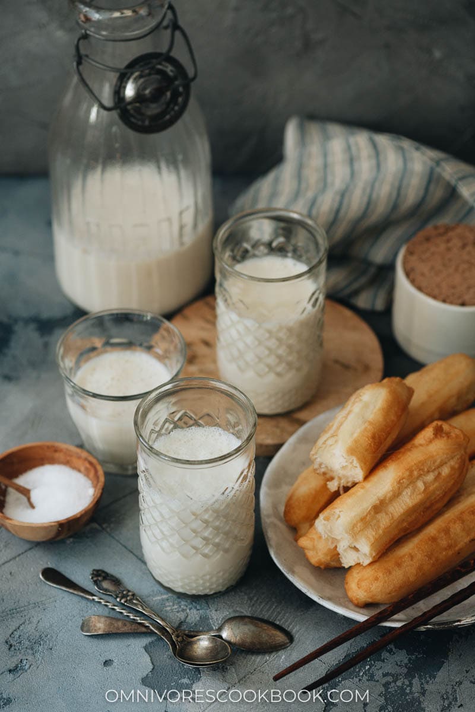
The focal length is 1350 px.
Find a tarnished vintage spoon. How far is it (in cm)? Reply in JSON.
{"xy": [227, 630], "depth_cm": 80.7}
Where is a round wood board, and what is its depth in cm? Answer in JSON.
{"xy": [336, 369], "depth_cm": 97.8}
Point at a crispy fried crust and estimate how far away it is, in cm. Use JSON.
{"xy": [397, 495], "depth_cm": 79.1}
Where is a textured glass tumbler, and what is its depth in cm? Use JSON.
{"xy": [196, 485], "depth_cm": 78.8}
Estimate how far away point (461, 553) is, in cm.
79.9
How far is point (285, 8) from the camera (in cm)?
104.6
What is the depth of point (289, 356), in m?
0.912
